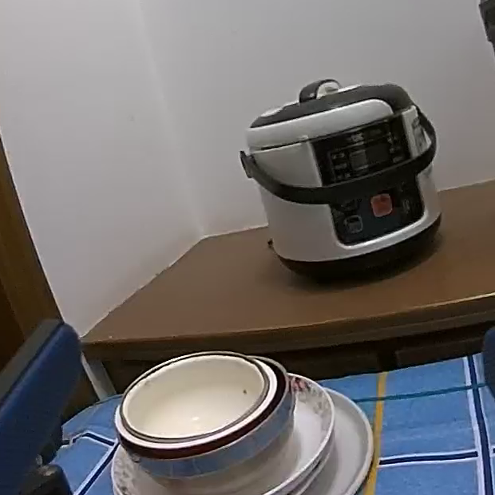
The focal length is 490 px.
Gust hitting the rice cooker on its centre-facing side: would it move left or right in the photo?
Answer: right
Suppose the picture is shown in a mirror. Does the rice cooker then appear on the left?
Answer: yes
